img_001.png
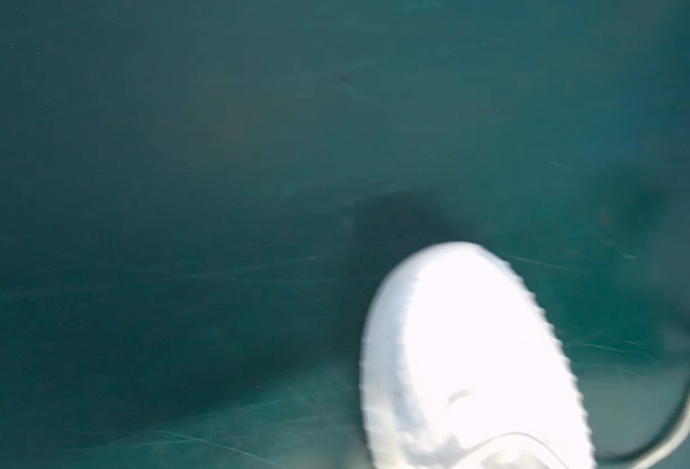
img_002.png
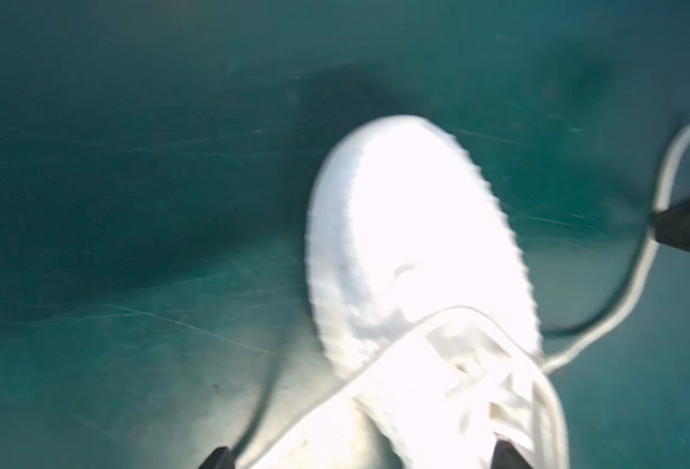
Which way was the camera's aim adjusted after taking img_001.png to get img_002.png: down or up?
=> down
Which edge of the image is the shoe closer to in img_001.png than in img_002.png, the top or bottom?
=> bottom
